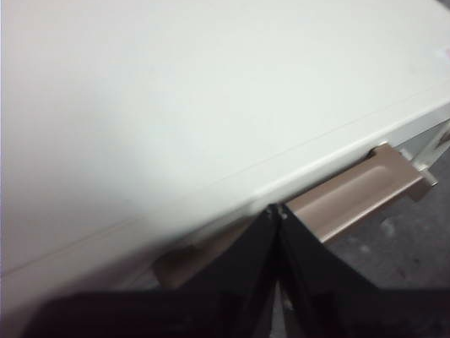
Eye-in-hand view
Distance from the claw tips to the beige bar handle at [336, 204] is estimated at 2.5 inches.
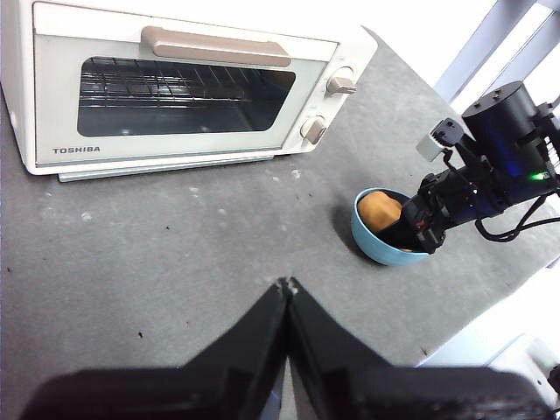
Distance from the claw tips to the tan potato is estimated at 16.1 inches.
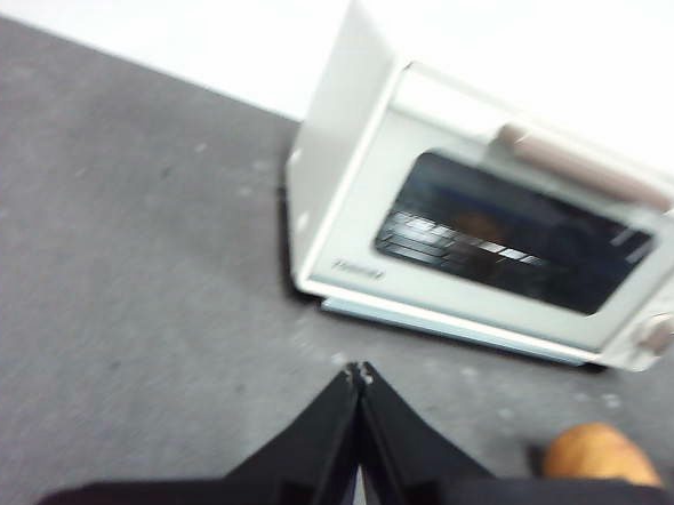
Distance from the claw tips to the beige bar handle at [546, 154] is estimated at 10.0 inches.
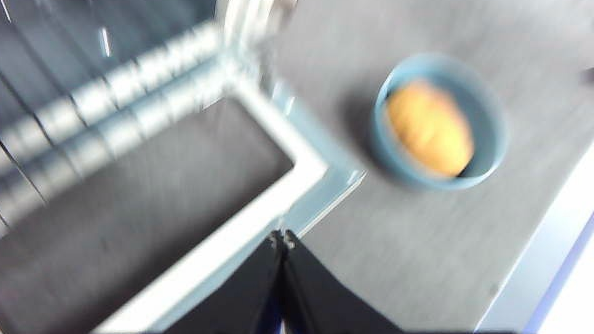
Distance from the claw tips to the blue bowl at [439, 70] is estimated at 14.4 inches.
